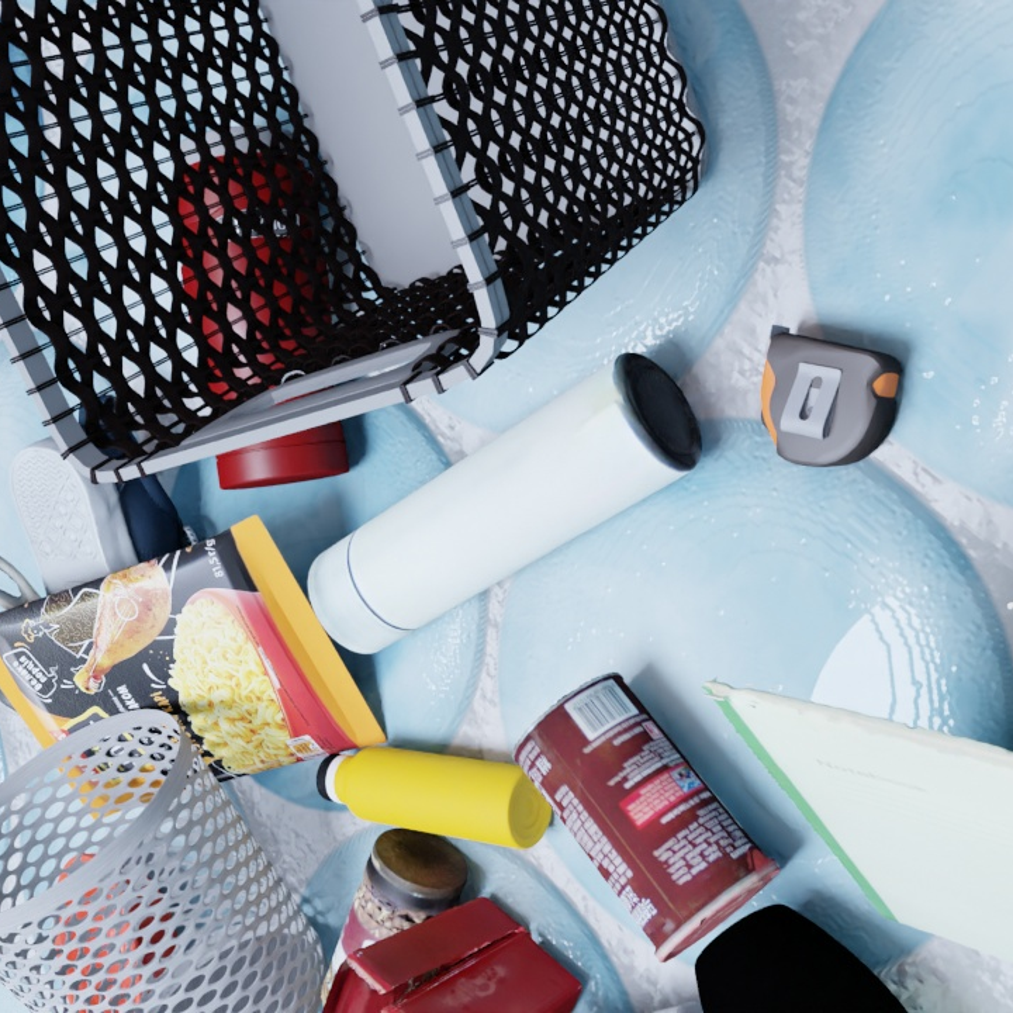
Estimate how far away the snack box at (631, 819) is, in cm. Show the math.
Edge pixels: (550, 707), (726, 919)
Real size across the line of sight ≈ 13.3 cm
Size in pixels = √((726 − 550)² + (919 − 707)²) = 276 px
Focal length ≈ 1290 px
Depth = focal length × real size ÷ size in pixels = 1290 × 13.3 ÷ 276 = 62.2 cm
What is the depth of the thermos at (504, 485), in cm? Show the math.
Edge pixels: (323, 626), (685, 396)
Real size across the line of sight ≈ 22.3 cm
Size in pixels = √((685 − 323)² + (626 − 396)²) = 429 px
Depth = focal length × real size ÷ size in pixels = 1290 × 22.3 ÷ 429 = 67.1 cm
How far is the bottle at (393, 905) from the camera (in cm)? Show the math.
Edge pixels: (399, 829), (329, 1012)
Real size across the line of sight ≈ 11.2 cm
Size in pixels = √((399 − 329)² + (1012 − 829)²) = 196 px
Depth = focal length × real size ÷ size in pixels = 1290 × 11.2 ÷ 196 = 73.7 cm
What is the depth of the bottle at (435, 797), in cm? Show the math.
Edge pixels: (317, 772), (552, 812)
Real size across the line of sight ≈ 13.3 cm
Size in pixels = √((552 − 317)² + (812 − 772)²) = 238 px
Depth = focal length × real size ÷ size in pixels = 1290 × 13.3 ÷ 238 = 72.1 cm
